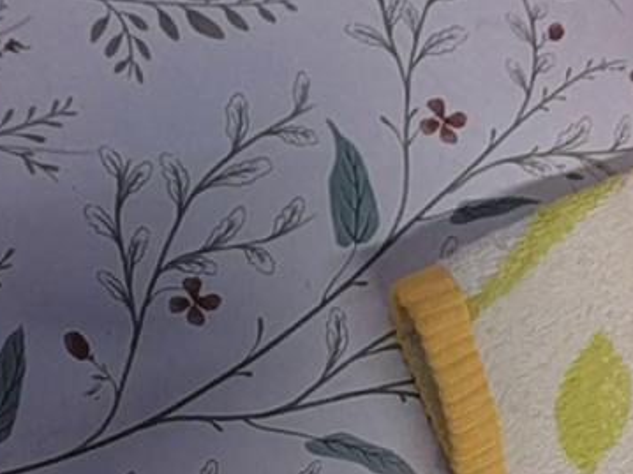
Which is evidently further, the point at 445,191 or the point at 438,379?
the point at 445,191

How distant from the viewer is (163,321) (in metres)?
0.15

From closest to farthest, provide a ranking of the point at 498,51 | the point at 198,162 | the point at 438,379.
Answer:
the point at 438,379 < the point at 198,162 < the point at 498,51

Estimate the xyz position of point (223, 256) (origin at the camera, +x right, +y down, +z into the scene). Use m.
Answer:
(-0.024, 0.005, 0.155)

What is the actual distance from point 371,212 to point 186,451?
80mm

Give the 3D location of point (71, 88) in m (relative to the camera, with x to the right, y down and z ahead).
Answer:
(-0.069, -0.042, 0.156)

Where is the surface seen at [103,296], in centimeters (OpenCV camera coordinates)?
(-5.5, 1.5, 14.8)

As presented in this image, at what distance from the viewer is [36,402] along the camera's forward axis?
0.14 m

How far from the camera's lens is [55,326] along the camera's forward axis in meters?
0.14

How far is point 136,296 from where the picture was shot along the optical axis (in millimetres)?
150

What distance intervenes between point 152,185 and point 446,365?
3.47 inches

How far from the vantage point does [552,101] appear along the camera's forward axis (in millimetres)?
179

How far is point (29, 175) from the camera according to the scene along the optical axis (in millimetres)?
150

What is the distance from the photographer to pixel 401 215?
164 mm

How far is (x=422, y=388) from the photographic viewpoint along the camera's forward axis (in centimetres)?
15.3

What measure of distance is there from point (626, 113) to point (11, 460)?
216 mm

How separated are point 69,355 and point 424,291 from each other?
0.09m

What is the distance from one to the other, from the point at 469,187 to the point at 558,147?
0.04m

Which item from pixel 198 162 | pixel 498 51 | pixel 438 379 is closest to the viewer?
pixel 438 379

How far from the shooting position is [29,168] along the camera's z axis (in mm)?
150

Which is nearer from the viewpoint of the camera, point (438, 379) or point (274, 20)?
point (438, 379)

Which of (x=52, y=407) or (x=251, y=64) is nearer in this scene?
(x=52, y=407)

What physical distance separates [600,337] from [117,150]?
0.476ft
